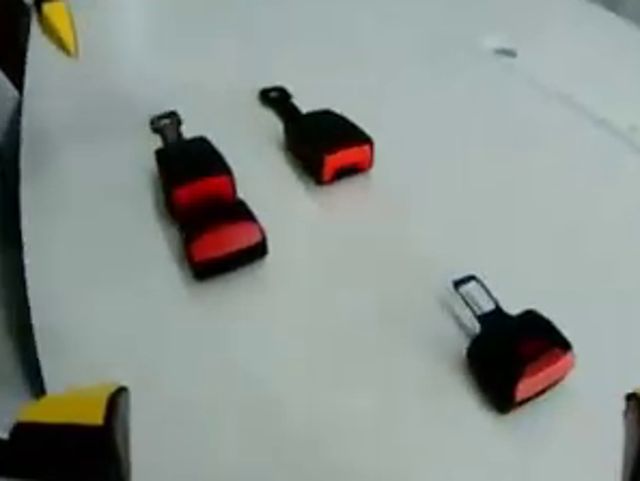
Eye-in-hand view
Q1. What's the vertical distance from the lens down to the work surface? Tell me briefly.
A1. The lens's height over the work surface is 22.7cm.

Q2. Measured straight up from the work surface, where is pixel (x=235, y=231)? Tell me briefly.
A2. Pixel (x=235, y=231) is 2.9cm above the work surface.

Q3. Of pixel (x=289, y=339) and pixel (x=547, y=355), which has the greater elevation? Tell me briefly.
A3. Of pixel (x=289, y=339) and pixel (x=547, y=355), pixel (x=547, y=355) is higher.

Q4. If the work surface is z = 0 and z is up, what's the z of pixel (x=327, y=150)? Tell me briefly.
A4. Measured up from the work surface, pixel (x=327, y=150) is at 2.6cm.

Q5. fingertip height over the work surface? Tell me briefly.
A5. To bring its tips level with the work surface, the hand must descend 9.8cm.

